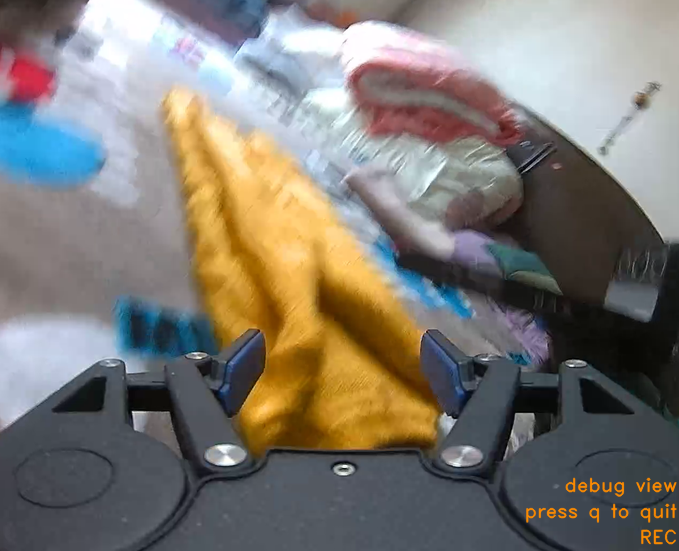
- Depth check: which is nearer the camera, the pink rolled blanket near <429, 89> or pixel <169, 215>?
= pixel <169, 215>
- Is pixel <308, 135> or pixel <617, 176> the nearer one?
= pixel <308, 135>
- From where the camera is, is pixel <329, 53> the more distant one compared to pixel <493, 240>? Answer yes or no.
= Yes.
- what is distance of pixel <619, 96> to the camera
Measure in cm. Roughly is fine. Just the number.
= 113
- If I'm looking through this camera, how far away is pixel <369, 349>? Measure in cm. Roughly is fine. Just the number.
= 29
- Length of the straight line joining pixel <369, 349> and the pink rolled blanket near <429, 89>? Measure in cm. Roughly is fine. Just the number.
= 100
